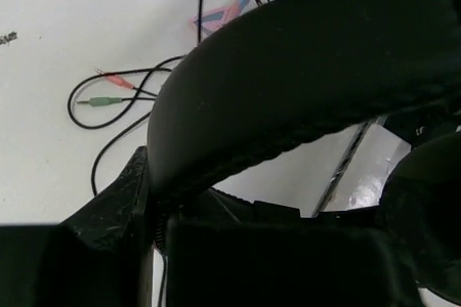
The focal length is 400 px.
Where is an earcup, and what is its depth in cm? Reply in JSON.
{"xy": [447, 196], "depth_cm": 16.0}
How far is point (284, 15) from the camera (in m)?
0.07
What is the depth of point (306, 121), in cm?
6.7
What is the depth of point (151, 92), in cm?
44.3
